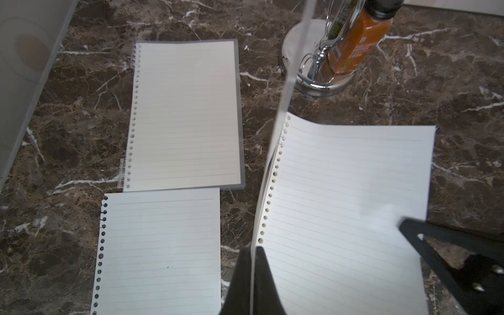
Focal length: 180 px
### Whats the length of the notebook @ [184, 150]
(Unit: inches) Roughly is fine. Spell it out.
ten inches

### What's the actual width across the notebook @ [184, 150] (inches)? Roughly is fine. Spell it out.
seven inches

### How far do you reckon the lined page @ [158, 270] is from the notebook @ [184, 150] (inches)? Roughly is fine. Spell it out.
seven inches

